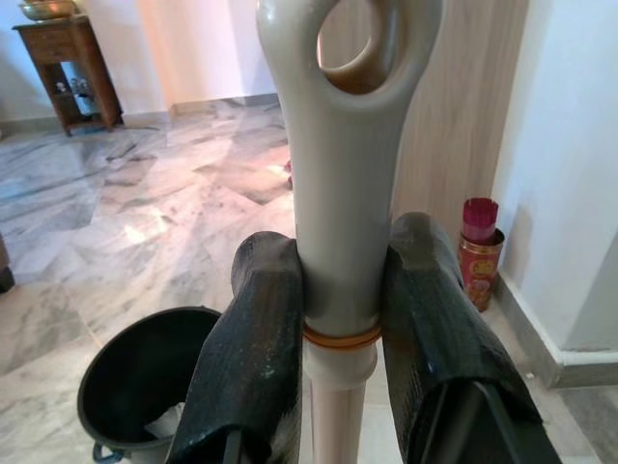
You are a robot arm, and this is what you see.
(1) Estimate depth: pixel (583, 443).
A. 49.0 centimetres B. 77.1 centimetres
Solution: B. 77.1 centimetres
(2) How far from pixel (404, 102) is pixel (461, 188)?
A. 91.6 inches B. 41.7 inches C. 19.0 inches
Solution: B. 41.7 inches
